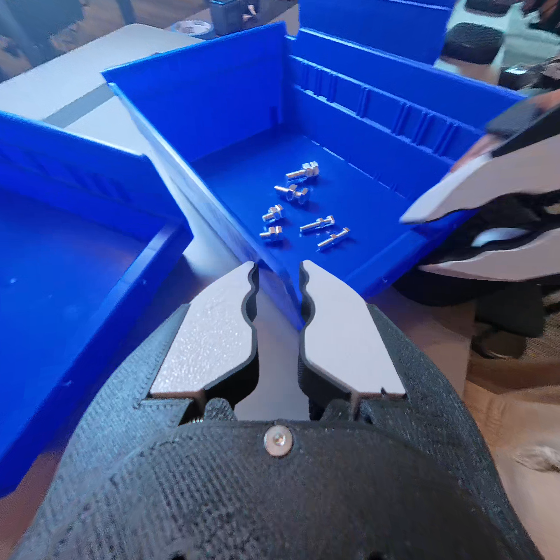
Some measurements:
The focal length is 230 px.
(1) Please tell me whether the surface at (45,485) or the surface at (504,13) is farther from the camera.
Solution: surface at (504,13)
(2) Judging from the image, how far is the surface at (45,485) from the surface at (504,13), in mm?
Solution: 1317
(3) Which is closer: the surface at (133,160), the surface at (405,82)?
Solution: surface at (133,160)
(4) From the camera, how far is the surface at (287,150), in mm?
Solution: 311
